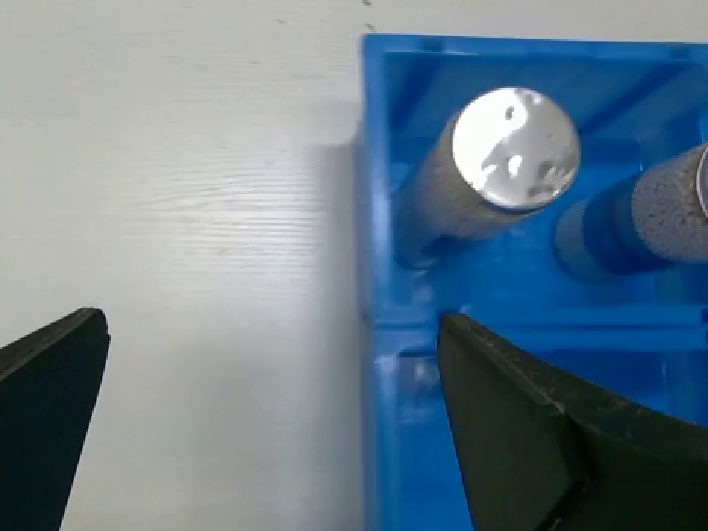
Input: How far away from the viewer does the silver-capped bottle @ x=505, y=157 sit?
A) 7.8 cm
B) 25.6 cm
C) 17.3 cm
D) 11.6 cm
Output: B)
Input: Give me the side offset to the silver-capped bottle @ x=505, y=157, measured from the fingertips.
A) 9.7 cm to the left
B) 9.7 cm to the right
Output: B)
